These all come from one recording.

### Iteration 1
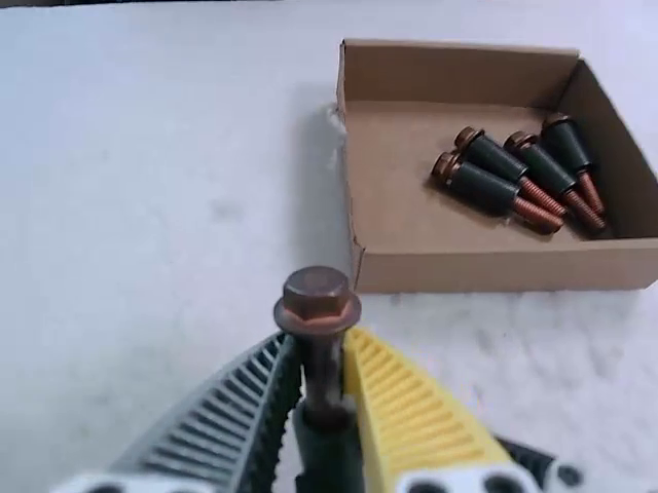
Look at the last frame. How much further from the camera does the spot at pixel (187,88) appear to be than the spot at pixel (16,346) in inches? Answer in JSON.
{"value_in": 4.3}
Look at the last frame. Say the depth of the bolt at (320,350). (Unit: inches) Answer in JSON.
{"value_in": 4.3}

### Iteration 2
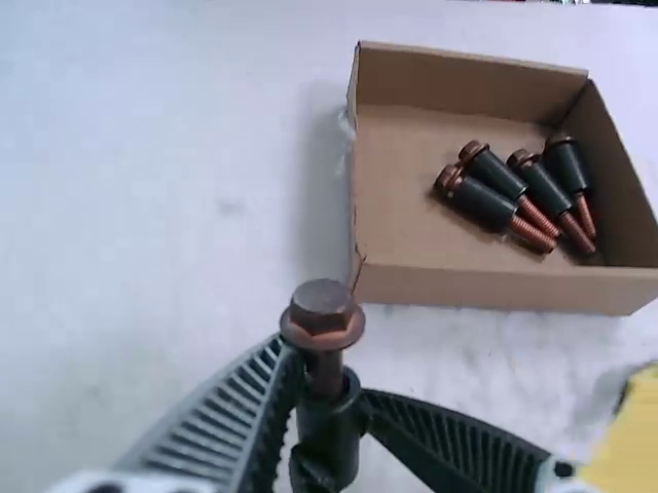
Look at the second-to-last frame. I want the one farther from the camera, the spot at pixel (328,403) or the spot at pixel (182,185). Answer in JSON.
{"value": "spot at pixel (182,185)"}
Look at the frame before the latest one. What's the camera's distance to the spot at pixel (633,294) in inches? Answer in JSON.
{"value_in": 9.2}
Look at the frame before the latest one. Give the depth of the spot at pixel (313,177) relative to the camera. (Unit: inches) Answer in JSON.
{"value_in": 10.9}
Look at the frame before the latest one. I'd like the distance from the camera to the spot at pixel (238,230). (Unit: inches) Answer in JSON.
{"value_in": 10.0}
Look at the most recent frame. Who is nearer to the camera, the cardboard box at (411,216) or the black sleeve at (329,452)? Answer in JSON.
{"value": "black sleeve"}
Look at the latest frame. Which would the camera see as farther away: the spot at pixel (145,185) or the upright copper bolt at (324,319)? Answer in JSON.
{"value": "spot at pixel (145,185)"}
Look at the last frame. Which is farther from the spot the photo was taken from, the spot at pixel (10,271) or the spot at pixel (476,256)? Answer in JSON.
{"value": "spot at pixel (476,256)"}
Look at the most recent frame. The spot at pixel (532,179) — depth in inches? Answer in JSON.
{"value_in": 10.8}
